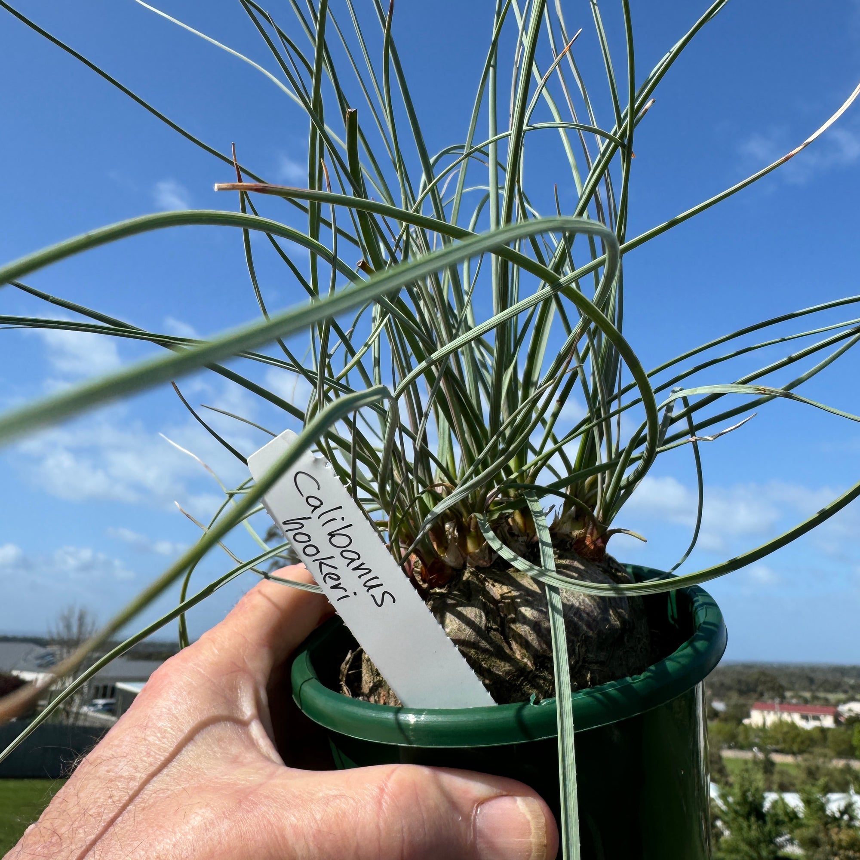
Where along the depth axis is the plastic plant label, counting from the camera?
~0.282 m
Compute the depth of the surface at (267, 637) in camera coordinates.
~0.389 m
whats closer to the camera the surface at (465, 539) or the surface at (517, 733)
The surface at (517, 733)
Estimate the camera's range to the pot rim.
~0.257 m
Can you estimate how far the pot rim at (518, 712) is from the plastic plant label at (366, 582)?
~0.062 m
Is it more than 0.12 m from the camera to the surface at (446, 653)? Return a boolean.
True
